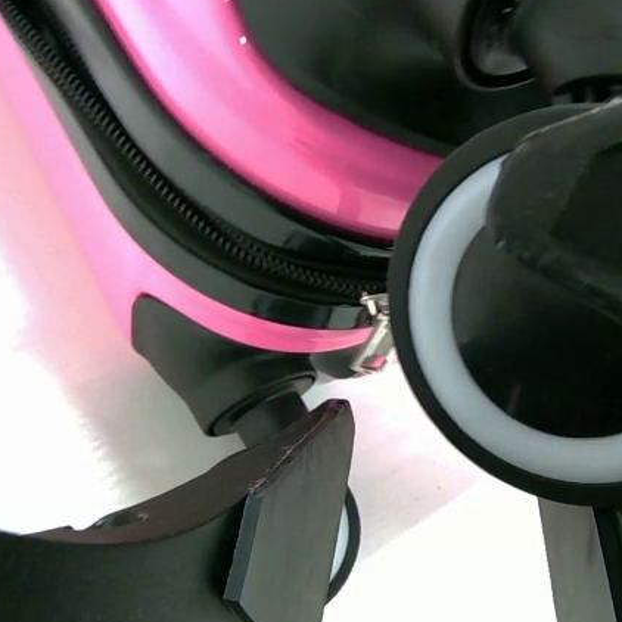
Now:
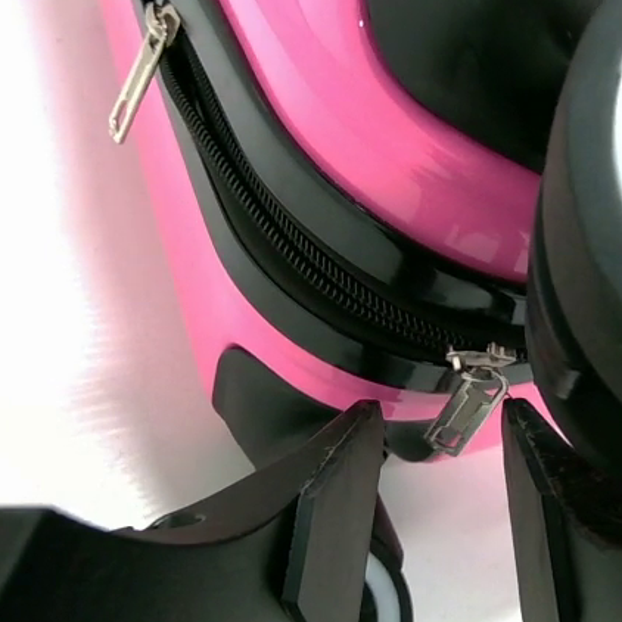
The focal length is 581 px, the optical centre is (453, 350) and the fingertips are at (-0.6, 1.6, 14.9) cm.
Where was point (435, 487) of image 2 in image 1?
[362, 395]
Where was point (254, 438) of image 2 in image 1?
[181, 377]
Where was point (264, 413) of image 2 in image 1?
[187, 355]
